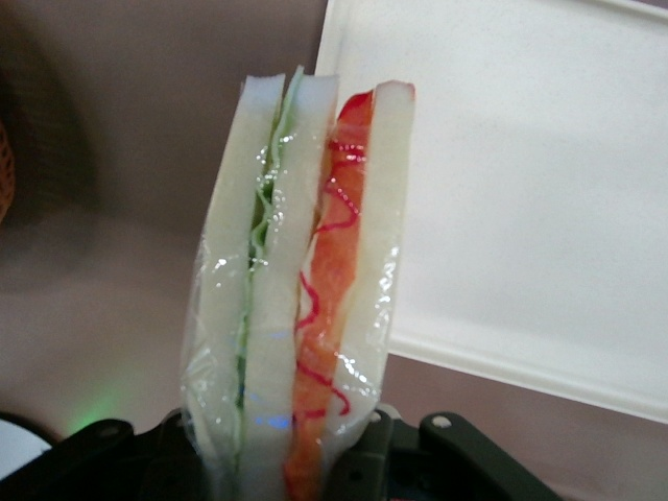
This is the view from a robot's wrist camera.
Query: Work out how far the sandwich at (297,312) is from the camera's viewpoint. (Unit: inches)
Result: I'd estimate 4.2 in.
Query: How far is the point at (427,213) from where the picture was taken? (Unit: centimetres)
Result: I'd say 27.9 cm.
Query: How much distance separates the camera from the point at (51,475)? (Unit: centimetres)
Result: Maybe 9.3 cm.
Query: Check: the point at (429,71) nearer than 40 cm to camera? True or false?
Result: true
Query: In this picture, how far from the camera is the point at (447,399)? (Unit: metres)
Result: Roughly 0.379 m from the viewpoint.
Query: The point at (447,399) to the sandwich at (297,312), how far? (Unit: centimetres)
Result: It's about 32.0 cm.
